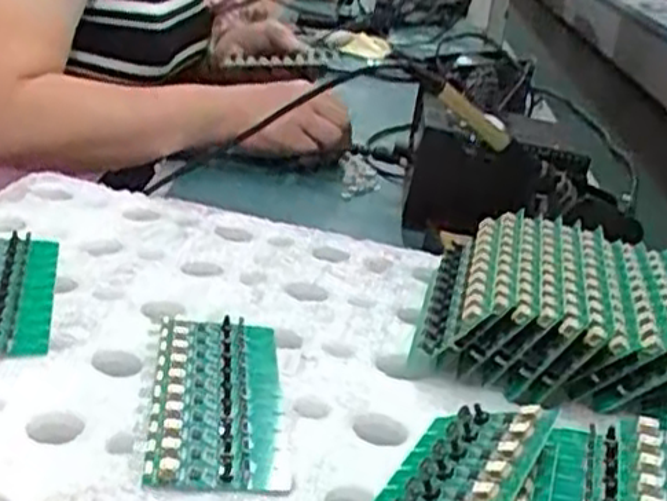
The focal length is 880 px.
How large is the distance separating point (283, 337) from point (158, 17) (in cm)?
54.8

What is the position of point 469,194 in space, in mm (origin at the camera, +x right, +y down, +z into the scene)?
(127, -52, 830)

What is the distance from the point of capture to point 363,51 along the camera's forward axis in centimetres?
138.3

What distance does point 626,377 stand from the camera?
17.99 inches

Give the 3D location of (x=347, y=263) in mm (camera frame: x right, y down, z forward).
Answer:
(9, 9, 608)

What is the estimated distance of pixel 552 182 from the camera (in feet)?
2.261

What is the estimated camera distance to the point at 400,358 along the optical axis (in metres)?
0.489

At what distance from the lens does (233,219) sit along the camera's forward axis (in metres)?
0.643

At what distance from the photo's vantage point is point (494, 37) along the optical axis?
943 millimetres

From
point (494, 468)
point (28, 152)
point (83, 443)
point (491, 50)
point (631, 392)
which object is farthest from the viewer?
point (491, 50)

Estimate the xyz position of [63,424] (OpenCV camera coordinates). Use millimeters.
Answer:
(-125, 81, 407)

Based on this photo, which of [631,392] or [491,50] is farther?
[491,50]

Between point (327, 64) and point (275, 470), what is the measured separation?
68.6cm

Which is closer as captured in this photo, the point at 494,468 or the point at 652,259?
the point at 494,468

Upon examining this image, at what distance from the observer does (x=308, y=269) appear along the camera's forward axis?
0.590 m

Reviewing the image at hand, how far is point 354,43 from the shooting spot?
140.9 cm

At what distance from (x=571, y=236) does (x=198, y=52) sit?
63.5cm

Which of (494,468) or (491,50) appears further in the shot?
(491,50)

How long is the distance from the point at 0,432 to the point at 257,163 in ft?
1.610

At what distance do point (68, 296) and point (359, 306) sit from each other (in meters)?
0.173

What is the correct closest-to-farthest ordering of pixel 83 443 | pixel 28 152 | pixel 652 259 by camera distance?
1. pixel 83 443
2. pixel 652 259
3. pixel 28 152

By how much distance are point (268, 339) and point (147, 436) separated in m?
0.113

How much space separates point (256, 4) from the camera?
187.7cm
